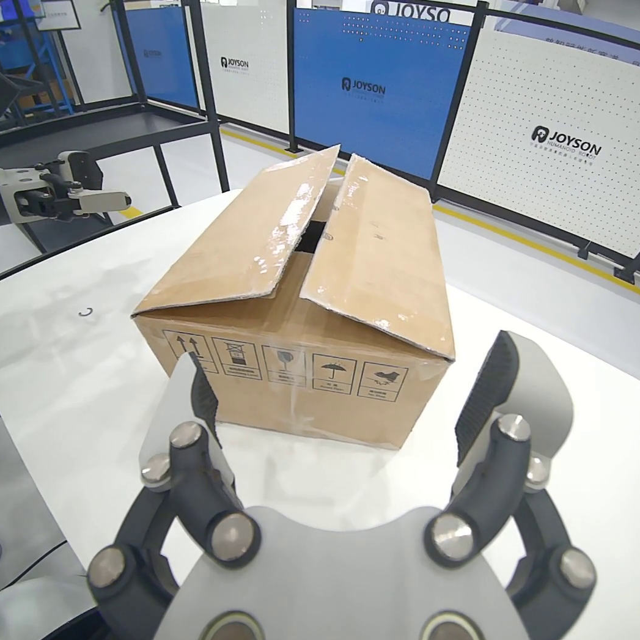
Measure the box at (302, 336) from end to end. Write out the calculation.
Actual span ≈ 36.6 cm
Edges: (227, 421), (428, 198)
Span in pixels = √((428 - 227)² + (421 - 198)²) = 300 px
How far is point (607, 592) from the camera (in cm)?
24.9
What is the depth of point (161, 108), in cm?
81.4
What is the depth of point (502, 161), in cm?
200.5
